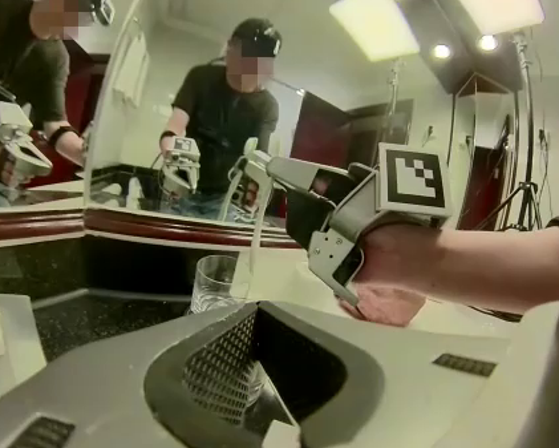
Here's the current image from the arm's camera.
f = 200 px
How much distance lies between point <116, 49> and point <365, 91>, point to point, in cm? approx 225.8 centimetres
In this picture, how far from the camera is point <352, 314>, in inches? I'd say 15.1 inches.
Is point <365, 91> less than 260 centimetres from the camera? Yes.
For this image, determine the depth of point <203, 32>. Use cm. Depth: 116.0 centimetres.
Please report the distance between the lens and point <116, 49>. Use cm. 14.9 centimetres or so.
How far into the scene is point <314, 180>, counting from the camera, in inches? Maybe 8.0 inches.
